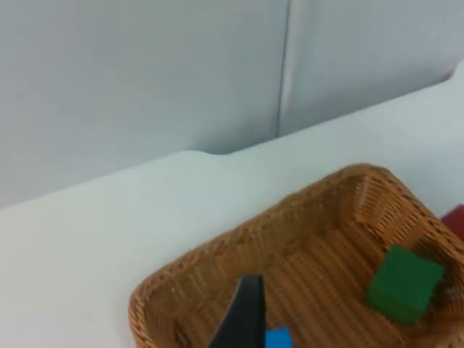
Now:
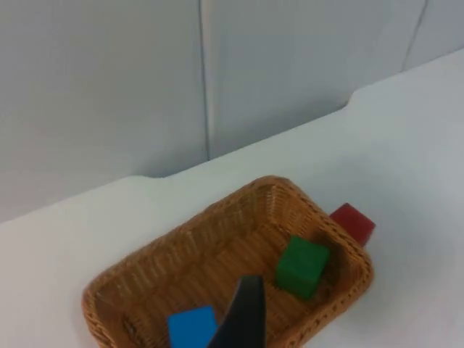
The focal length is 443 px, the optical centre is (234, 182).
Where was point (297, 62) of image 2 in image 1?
[401, 19]
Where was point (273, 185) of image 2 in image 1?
[366, 176]
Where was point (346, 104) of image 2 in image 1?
[450, 76]
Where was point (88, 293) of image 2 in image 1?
[136, 298]
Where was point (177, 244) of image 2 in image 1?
[244, 243]
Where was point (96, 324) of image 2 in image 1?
[144, 340]
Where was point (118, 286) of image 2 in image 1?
[172, 289]
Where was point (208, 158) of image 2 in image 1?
[277, 133]
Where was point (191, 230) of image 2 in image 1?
[261, 227]
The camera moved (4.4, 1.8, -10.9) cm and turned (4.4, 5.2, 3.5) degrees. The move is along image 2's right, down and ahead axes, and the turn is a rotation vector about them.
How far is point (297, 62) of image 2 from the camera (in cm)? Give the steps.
In image 1: (401, 19)
Lens distortion: small
With the camera's turn undone = (401, 19) rotated by (-4.4, -5.2, -3.5) degrees = (344, 52)
Shift in x = 344 - 297 = 47 px
Pixels from centre = 344 - 234 = 110 px
Depth = (focal length * move right - pixels from centre * move ahead) / shift = (443 * 4.4 - 110 * (-10.9)) / 47 = (1949.2 - (-1199)) / 47 = 3148.2 / 47 = 67.0 cm
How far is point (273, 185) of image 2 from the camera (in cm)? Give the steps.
In image 1: (366, 176)
Lens distortion: small
With the camera's turn undone = (366, 176) rotated by (-4.4, -5.2, -3.5) degrees = (324, 203)
Shift in x = 324 - 273 = 51 px
Pixels from centre = 324 - 234 = 90 px
Depth = (focal length * move right - pixels from centre * move ahead) / shift = (443 * 4.4 - 90 * (-10.9)) / 51 = (1949.2 - (-981)) / 51 = 2930.2 / 51 = 57.5 cm
